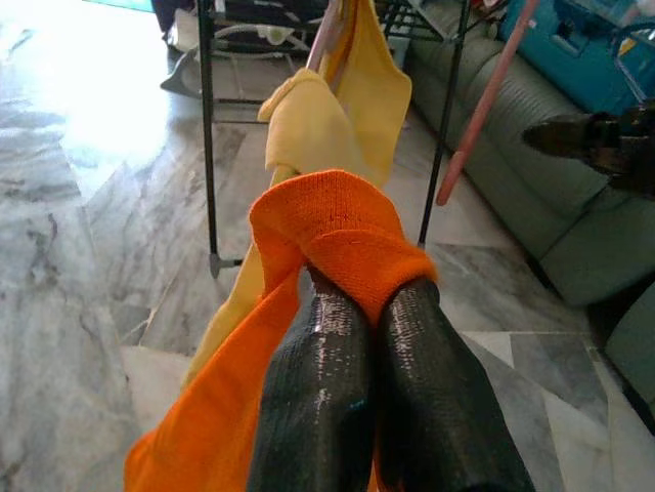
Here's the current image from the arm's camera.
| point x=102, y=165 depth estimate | 1196 millimetres |
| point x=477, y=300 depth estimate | 1143 millimetres |
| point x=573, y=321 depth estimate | 1164 millimetres |
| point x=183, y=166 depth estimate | 1255 millimetres |
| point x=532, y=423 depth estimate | 937 millimetres |
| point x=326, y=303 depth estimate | 69 millimetres |
